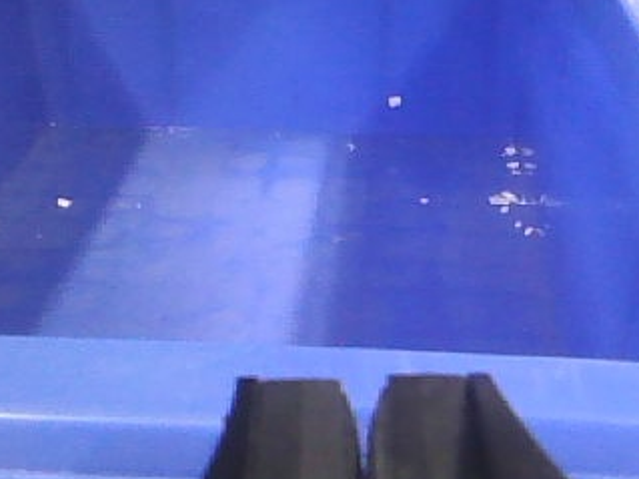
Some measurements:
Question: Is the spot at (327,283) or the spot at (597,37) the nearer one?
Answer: spot at (597,37)

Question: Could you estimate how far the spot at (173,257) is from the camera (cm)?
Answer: 51.8

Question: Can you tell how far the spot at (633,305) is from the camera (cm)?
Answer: 34.0

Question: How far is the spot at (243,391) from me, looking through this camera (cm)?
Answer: 10.7

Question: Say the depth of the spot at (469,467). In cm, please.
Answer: 9.3

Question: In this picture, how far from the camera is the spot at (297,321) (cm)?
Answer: 46.9

